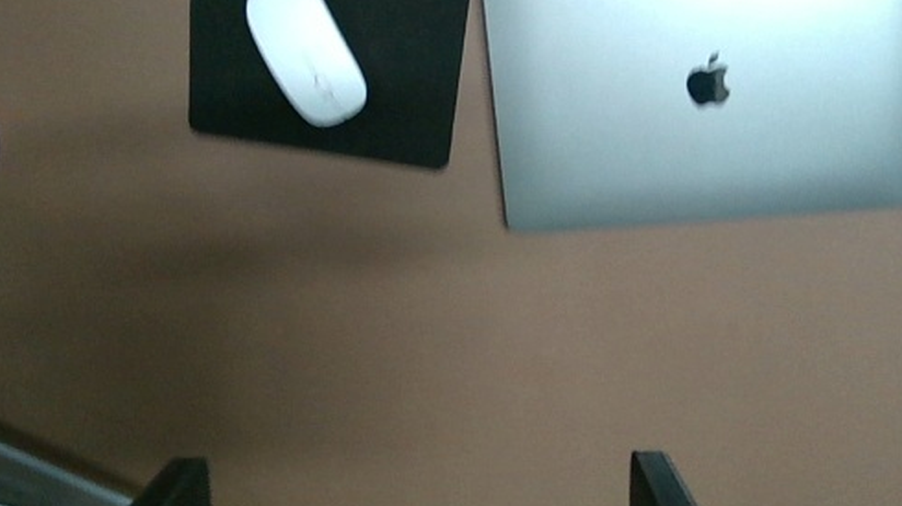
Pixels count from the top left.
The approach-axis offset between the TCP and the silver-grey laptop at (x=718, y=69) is 34.7 cm.
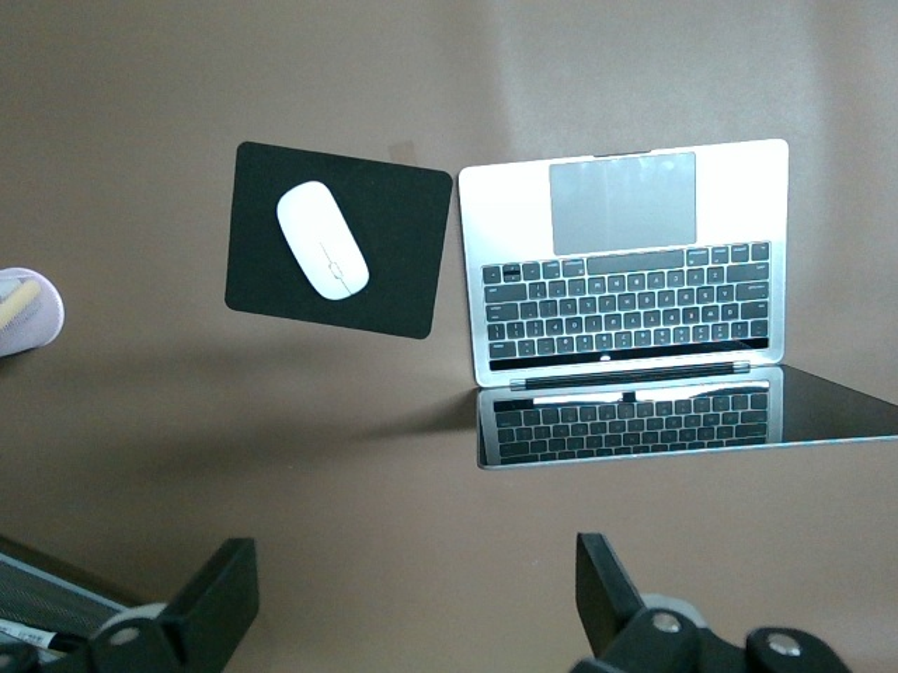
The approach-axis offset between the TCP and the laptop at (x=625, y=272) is 36.1 cm.
